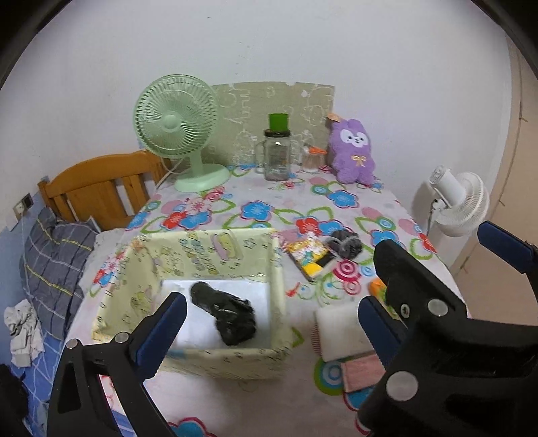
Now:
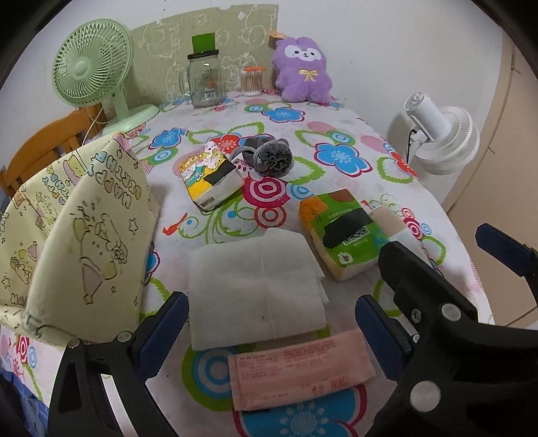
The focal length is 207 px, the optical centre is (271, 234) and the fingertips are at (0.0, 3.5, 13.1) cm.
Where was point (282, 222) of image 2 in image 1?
[359, 291]
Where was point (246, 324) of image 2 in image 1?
[353, 345]
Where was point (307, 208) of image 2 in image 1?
[374, 284]
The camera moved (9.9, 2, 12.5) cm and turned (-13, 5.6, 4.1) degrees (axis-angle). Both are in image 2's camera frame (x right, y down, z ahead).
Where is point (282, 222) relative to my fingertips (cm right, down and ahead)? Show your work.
Match in image 1: (359, 291)
Lens distortion: too large to triangulate
Depth ≈ 18.7 cm
Right of the camera = (x - centre x) · depth / focal length = (282 - 271) · 18.7 / 207 = 1.0 cm
Down from the camera = (y - centre y) · depth / focal length = (222 - 234) · 18.7 / 207 = -1.1 cm
Offset = (right, down, depth) - fingertips = (1.0, -1.1, 18.7) - (0.0, 3.5, 13.1) = (1.0, -4.6, 5.6) cm
Between the fingers? no
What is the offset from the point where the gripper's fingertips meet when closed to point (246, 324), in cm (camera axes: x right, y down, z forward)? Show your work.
Match in image 1: (353, 345)
Lens distortion: too large to triangulate
Depth ≈ 11.7 cm
Right of the camera ≈ -1.5 cm
Down from the camera ≈ 5.4 cm
Offset = (right, down, depth) - fingertips = (-1.5, 5.4, 11.7) - (0.0, 3.5, 13.1) = (-1.5, 1.9, -1.4) cm
Between the fingers? maybe
